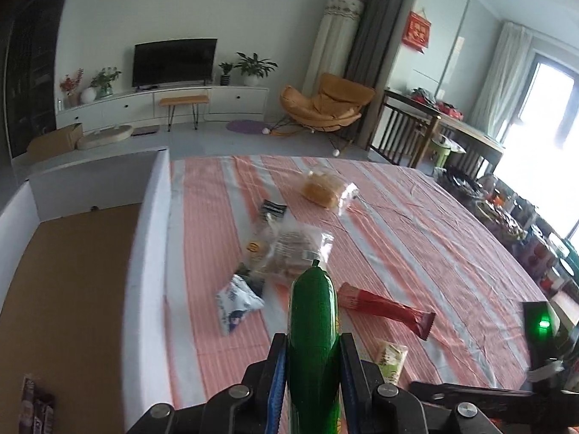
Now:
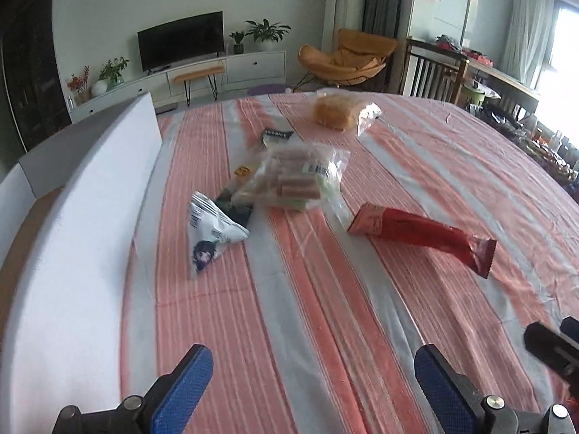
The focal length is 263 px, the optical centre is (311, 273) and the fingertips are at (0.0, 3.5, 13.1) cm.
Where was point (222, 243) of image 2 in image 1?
[248, 311]
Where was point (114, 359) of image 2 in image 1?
[169, 394]
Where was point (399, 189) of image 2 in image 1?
[368, 268]
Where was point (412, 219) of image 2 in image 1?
[377, 300]
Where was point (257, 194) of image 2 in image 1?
[269, 272]
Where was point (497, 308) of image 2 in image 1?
[433, 359]
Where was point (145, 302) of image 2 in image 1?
[187, 350]
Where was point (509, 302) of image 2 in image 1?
[443, 354]
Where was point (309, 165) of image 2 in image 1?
[306, 252]
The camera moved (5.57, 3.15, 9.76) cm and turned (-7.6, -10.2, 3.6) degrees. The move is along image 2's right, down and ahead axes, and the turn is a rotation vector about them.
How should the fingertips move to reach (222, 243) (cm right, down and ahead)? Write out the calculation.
In image 1: (248, 311)
Lens distortion: small
Corrected for the turn = (248, 311) rotated by (7.6, 10.2, -3.6) degrees = (298, 278)
Shift in x = 298 − 222 = 76 px
Pixels from centre = 298 − 311 = -13 px
Depth = (focal length × move right − pixels from centre × move ahead) ÷ shift = (263 × 5.57 − (-13) × 9.76) ÷ 76 = (1464.91 − (-126.88)) ÷ 76 = 1591.79 ÷ 76 = 20.9 cm
Right of the camera ≈ -7.4 cm
Down from the camera ≈ -2.5 cm
Offset = (right, down, depth) − fingertips = (-7.4, -2.5, 20.9) − (0.0, 3.5, 13.1) = (-7.4, -6.0, 7.8) cm
Between the fingers? no
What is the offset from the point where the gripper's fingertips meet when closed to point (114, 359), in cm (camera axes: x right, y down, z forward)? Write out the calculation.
In image 1: (169, 394)
Lens distortion: too large to triangulate
Estimated depth ≈ 14.8 cm
Right of the camera ≈ -14.8 cm
Down from the camera ≈ 6.4 cm
Offset = (right, down, depth) − fingertips = (-14.8, 6.4, 14.8) − (0.0, 3.5, 13.1) = (-14.8, 2.9, 1.7) cm
Between the fingers? no
